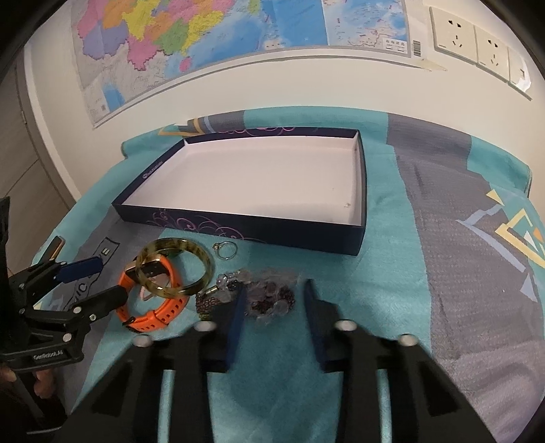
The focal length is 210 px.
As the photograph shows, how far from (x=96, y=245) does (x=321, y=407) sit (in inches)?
12.32

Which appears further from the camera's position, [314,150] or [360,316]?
[314,150]

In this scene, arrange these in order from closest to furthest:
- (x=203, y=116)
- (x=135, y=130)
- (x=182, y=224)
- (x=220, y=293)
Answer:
(x=220, y=293)
(x=182, y=224)
(x=203, y=116)
(x=135, y=130)

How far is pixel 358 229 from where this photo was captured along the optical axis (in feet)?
0.43

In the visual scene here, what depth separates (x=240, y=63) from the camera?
27.7 cm

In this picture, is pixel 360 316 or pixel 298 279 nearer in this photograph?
pixel 360 316

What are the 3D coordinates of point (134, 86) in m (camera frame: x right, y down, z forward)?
(-0.353, -0.379, 0.338)

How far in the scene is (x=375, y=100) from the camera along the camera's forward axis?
260 mm

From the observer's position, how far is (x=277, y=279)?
0.14 meters

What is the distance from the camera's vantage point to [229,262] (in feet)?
0.55

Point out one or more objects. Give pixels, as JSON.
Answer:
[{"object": "clear bead bracelet", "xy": [268, 296]}]

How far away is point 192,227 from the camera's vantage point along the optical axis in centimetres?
18.8

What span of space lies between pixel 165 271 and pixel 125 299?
4.2cm

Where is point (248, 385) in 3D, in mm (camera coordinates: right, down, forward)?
(-15, 89, 101)

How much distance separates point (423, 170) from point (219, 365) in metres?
0.29

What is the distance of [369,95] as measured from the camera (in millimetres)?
258

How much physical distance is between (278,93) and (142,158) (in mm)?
360

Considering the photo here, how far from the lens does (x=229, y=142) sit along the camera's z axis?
308 mm
